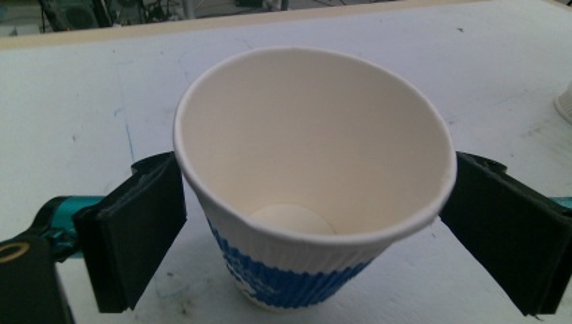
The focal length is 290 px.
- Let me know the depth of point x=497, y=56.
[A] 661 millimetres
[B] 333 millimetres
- B
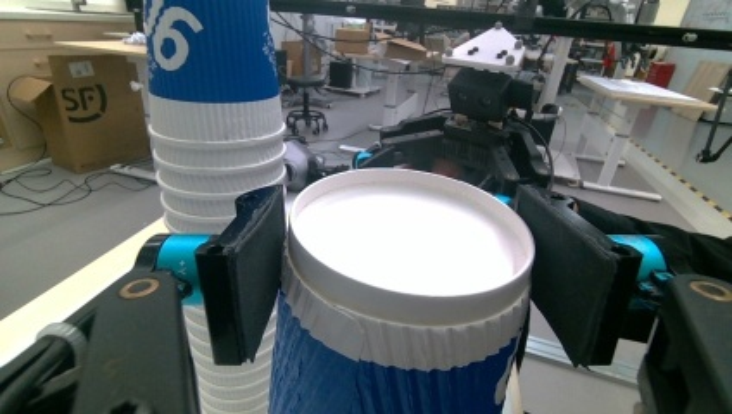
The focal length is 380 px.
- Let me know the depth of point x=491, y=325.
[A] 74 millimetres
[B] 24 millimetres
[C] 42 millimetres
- A
